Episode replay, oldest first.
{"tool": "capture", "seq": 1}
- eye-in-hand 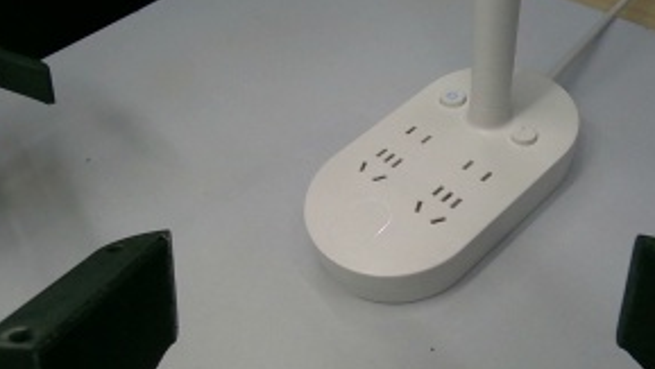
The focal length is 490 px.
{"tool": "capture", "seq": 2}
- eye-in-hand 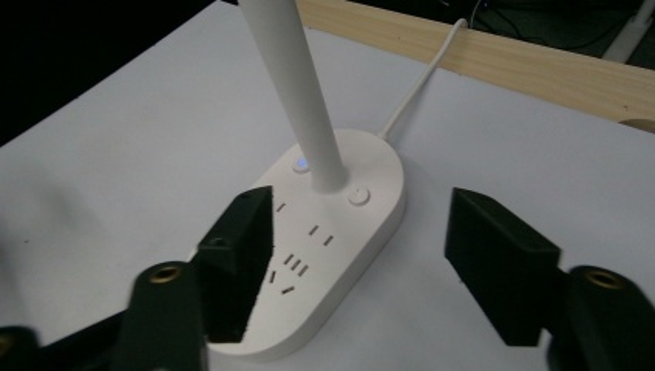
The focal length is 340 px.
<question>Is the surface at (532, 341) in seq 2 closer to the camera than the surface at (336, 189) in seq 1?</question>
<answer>Yep.</answer>
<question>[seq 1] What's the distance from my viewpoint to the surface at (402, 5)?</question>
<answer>0.442 metres.</answer>
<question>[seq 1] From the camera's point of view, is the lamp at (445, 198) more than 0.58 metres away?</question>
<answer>Nope.</answer>
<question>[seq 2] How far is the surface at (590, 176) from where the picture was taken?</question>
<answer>0.229 metres.</answer>
